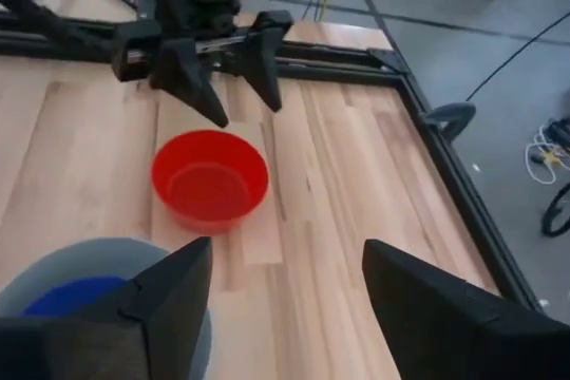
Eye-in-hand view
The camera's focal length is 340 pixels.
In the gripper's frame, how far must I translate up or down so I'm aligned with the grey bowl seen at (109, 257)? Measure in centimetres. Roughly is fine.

Shift 9 centimetres down.

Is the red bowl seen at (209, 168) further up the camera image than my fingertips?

Yes.

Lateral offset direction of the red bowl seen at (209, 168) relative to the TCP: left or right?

Confirmed: left.

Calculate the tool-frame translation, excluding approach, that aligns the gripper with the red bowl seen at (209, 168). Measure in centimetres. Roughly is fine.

Shift 7 centimetres to the left and 6 centimetres down.

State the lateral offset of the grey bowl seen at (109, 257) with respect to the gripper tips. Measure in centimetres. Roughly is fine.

14 centimetres to the left.

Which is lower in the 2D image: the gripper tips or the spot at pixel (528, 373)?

In the 2D image, the spot at pixel (528, 373) appears lower than the gripper tips.

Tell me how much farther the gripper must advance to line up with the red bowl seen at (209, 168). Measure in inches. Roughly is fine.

I'd say 12 inches.

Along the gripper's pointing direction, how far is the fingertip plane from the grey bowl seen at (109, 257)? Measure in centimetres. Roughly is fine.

Roughly 15 centimetres.

